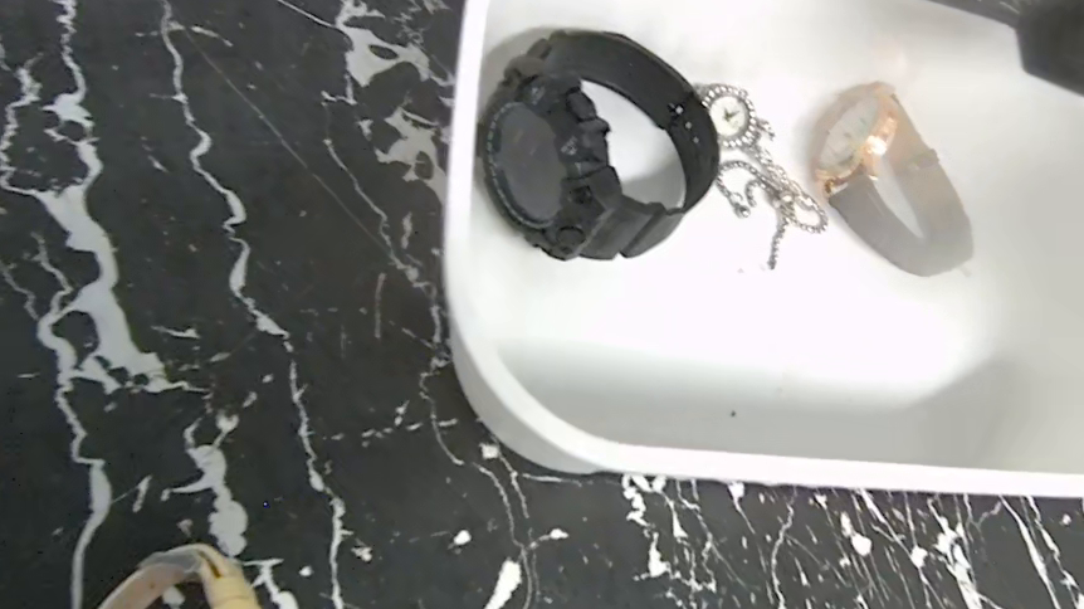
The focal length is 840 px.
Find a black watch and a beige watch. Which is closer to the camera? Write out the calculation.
Black watch: pixel (556, 191), depth ~ 25.0 cm
Beige watch: pixel (867, 128), depth ~ 32.2 cm
Comparison: 25.0 < 32.2
Closer to the camera: black watch
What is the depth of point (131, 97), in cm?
25.4
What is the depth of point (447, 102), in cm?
29.3
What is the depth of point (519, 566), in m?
0.243
